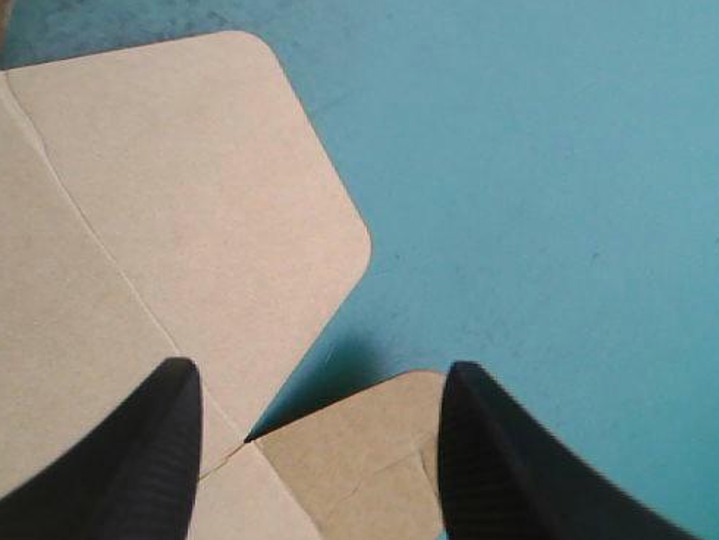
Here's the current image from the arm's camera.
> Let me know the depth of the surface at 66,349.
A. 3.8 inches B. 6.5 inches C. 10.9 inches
C.
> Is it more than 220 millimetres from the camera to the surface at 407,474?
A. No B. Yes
B.
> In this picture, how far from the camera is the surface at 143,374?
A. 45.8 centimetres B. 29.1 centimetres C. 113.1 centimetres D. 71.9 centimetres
B.
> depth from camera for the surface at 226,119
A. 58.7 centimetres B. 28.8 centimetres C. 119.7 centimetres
B.
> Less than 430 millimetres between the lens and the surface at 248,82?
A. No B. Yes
B.
